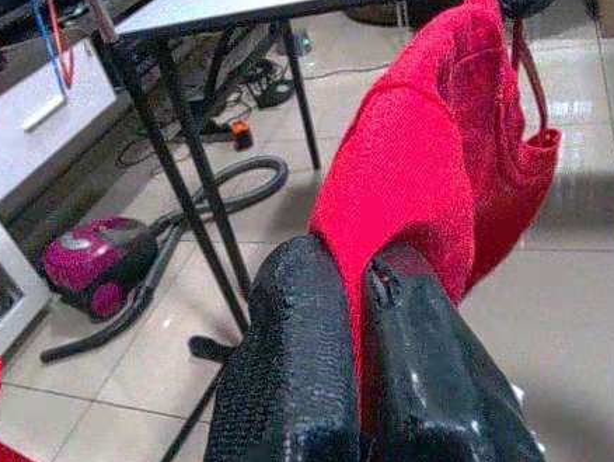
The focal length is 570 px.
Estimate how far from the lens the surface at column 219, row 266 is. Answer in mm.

1018 mm

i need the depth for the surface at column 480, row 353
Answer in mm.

67 mm

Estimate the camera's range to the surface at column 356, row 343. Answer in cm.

7.5 cm

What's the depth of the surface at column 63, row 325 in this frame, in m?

1.400 m

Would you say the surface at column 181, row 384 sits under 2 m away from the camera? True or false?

true

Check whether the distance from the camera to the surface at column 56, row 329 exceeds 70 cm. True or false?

true

